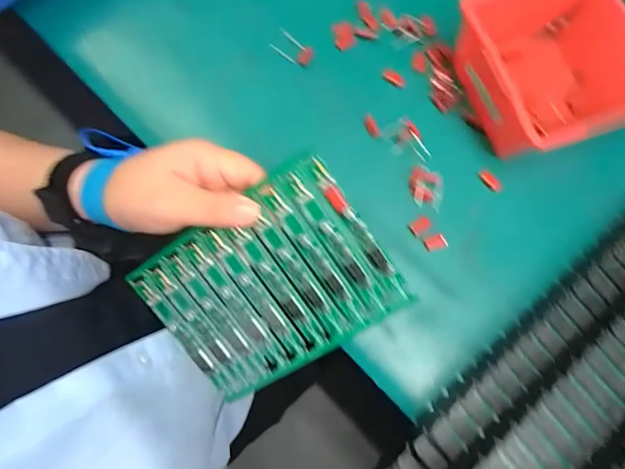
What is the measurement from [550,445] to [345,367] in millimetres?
643

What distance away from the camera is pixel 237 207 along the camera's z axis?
9.98 inches

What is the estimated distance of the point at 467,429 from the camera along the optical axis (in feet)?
0.95

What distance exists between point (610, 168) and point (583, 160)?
0.02m

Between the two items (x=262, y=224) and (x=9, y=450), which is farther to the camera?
(x=262, y=224)

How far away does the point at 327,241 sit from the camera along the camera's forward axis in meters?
0.26

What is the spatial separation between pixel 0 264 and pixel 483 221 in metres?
0.32

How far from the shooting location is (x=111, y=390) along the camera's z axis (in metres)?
0.25

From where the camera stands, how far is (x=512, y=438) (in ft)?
0.95

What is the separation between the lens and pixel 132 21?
35.9cm

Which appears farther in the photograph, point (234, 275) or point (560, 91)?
point (560, 91)

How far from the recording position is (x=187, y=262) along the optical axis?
0.914 ft

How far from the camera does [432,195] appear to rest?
12.42 inches

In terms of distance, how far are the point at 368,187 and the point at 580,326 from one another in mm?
190

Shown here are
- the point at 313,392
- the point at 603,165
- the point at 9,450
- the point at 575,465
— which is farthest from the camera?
the point at 313,392

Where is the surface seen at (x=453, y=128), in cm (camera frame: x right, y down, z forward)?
(11.4, -8.6, 32.9)

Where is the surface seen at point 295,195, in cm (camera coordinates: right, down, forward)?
(-1.1, -2.5, 25.5)

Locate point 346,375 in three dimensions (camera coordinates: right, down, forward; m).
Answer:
(0.076, 0.320, 0.917)

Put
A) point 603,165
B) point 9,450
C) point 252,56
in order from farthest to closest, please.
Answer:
point 252,56 → point 603,165 → point 9,450

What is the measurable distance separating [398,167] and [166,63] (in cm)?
23.1

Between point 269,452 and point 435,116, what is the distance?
31.88 inches

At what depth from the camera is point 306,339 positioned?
283 millimetres

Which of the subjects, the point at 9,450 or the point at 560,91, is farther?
the point at 560,91
